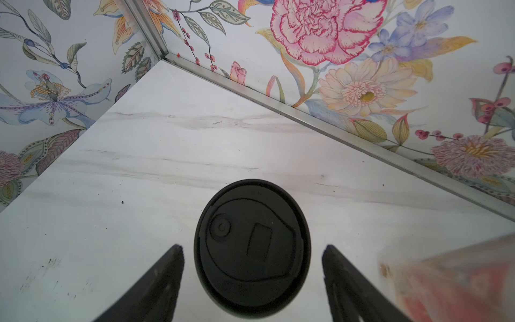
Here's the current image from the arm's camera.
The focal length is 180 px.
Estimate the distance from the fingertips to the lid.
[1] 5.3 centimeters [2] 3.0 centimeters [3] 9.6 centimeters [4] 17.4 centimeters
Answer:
[2] 3.0 centimeters
